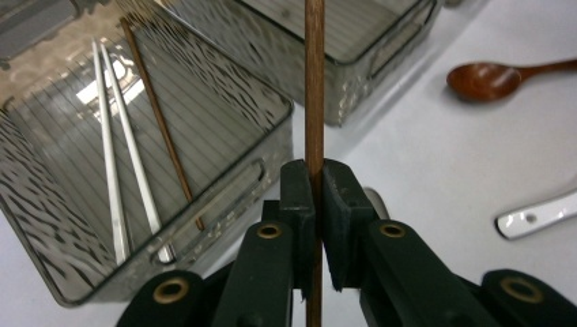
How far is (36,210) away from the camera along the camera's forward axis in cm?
18.0

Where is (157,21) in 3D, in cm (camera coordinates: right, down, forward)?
(-11.0, -11.9, 24.6)

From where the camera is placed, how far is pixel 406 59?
0.279 metres

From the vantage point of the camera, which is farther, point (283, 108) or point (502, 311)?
point (283, 108)

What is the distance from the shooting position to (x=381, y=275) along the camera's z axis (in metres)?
0.061

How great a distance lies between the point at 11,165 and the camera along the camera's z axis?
0.203 m

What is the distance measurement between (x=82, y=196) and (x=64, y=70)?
14.7 cm

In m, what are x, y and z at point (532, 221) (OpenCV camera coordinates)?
(0.173, 0.041, 0.207)

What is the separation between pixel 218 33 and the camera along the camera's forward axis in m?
0.277

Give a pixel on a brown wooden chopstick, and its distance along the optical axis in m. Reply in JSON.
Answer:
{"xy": [313, 82], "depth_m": 0.089}

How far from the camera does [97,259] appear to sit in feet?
0.630

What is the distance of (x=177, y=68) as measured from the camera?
0.288m

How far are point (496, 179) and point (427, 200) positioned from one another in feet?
0.190

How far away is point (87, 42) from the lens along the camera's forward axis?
0.306 m

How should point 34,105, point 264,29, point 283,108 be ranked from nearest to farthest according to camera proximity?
point 283,108, point 264,29, point 34,105

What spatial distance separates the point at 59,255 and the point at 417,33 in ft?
0.983

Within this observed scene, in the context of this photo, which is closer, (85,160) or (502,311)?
(502,311)

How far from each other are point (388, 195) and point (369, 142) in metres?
0.047
